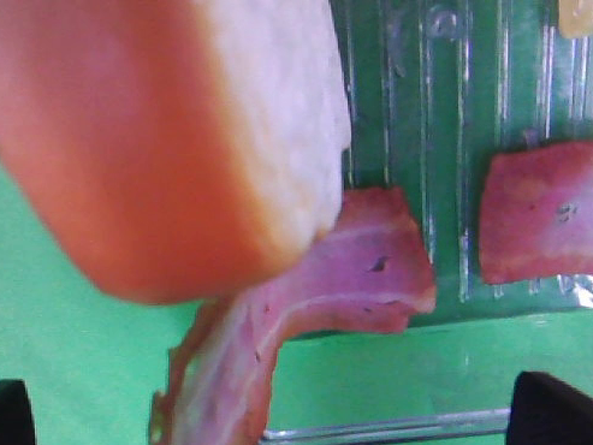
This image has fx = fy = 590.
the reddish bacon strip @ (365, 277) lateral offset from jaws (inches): right by 1.2
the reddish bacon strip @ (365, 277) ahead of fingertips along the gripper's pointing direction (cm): 7.4
